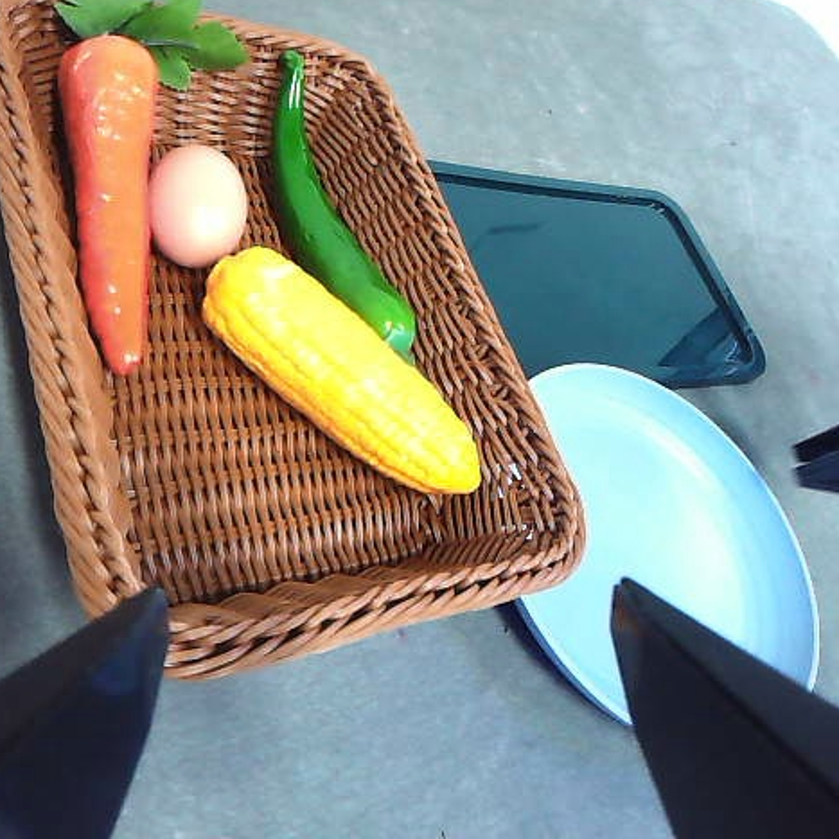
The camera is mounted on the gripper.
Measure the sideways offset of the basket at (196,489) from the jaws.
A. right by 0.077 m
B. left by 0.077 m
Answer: B. left by 0.077 m
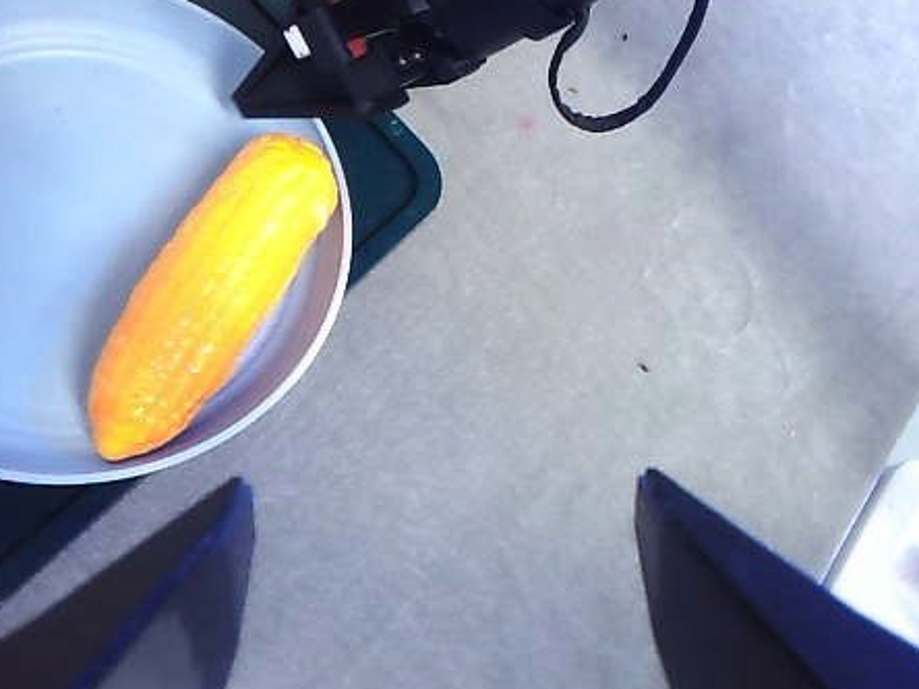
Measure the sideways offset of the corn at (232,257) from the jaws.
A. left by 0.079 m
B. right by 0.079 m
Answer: A. left by 0.079 m
